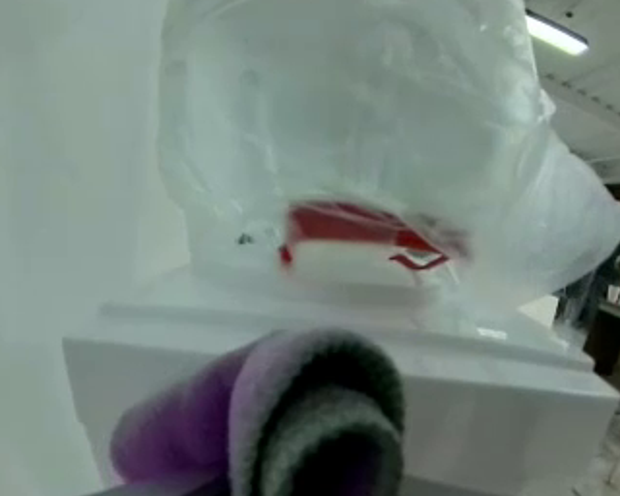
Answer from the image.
From the viewpoint of this photo, the spot at pixel column 84, row 126 is 379 mm away.
Looking through the camera, the spot at pixel column 26, row 231 is about 280 mm away.
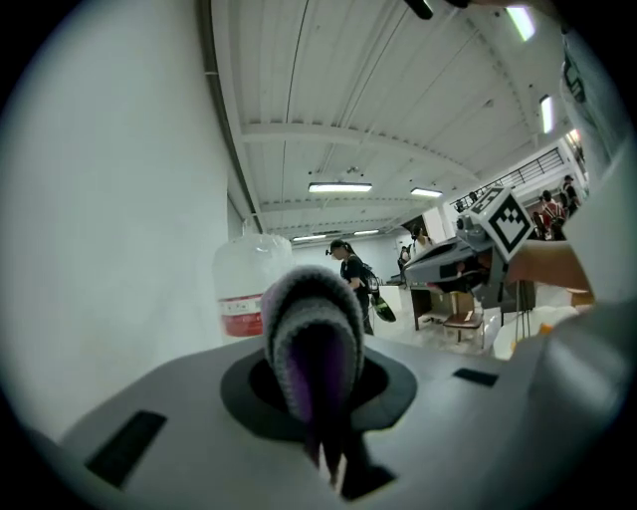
From the viewpoint of this photo, the spot at pixel column 343, row 147 is 1860 mm away.
Looking through the camera, the bottle @ column 245, row 289 is about 338 mm away.
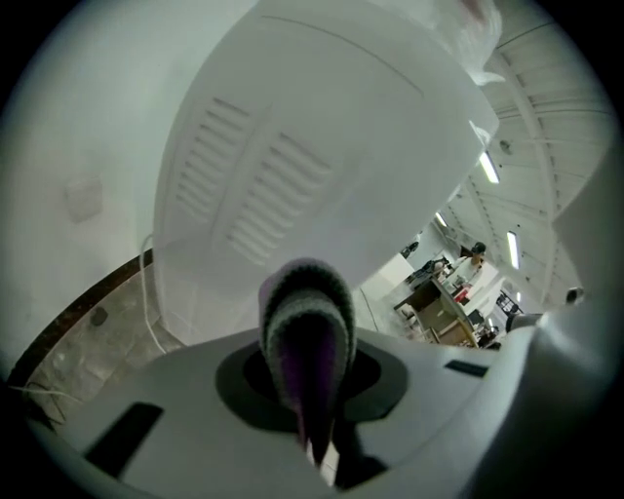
From the viewpoint of this photo, the spot at pixel column 424, row 307 is 1821 mm away.
Looking through the camera, the spot at pixel column 399, row 267 is about 2819 mm away.
